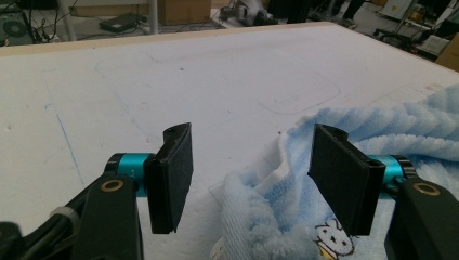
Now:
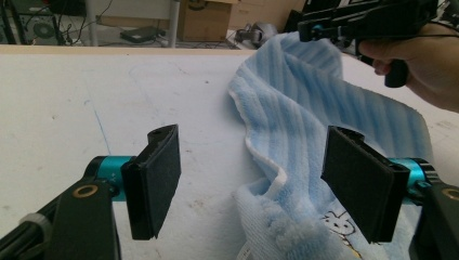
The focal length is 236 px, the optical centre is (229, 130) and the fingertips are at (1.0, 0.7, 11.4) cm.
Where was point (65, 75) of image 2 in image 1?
[24, 78]
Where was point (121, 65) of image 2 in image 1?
[87, 60]
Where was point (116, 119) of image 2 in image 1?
[81, 121]
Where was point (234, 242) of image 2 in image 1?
[212, 241]
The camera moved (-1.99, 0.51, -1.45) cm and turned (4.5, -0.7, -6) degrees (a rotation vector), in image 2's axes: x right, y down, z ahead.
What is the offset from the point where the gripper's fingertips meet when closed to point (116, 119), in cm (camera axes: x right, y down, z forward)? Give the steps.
Same point in image 1: (81, 121)
Lens distortion: small
Without the rotation = (81, 121) rotated by (-4.5, 0.7, 6) degrees = (86, 124)
Shift in x = 86 − 116 = -30 px
Pixels from centre = 86 − 229 = -143 px
Depth = (focal length × move right − pixels from centre × move ahead) ÷ shift = (236 × (-1.99) − (-143) × (-1.45)) ÷ (-30) = (-469.64 − 207.35) ÷ (-30) = -676.99 ÷ (-30) = 22.6 cm
Right of the camera = (x − centre x) × depth ÷ focal length = (116 − 229) × 22.6 ÷ 236 = -10.8 cm
Down from the camera = (y − centre y) × depth ÷ focal length = (119 − 130) × 22.6 ÷ 236 = -1.1 cm
Offset = (right, down, depth) − fingertips = (-10.8, -1.1, 22.6) − (1.0, 0.7, 11.4) = (-11.8, -1.8, 11.2) cm
Would the fingertips close on that exact spot? no
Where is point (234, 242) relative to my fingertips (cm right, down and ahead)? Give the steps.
Same point in image 1: (212, 241)
Lens distortion: small
Without the rotation = (212, 241) rotated by (-4.5, 0.7, 6) degrees = (201, 262)
Shift in x = 201 − 234 = -33 px
Pixels from centre = 201 − 229 = -28 px
Depth = (focal length × move right − pixels from centre × move ahead) ÷ shift = (236 × (-1.99) − (-28) × (-1.45)) ÷ (-33) = (-469.64 − 40.6) ÷ (-33) = -510.24 ÷ (-33) = 15.5 cm
Right of the camera = (x − centre x) × depth ÷ focal length = (234 − 229) × 15.5 ÷ 236 = 0.3 cm
Down from the camera = (y − centre y) × depth ÷ focal length = (242 − 130) × 15.5 ÷ 236 = 7.4 cm
Offset = (right, down, depth) − fingertips = (0.3, 7.4, 15.5) − (1.0, 0.7, 11.4) = (-0.7, 6.7, 4.1) cm
Would the fingertips close on that exact spot? no
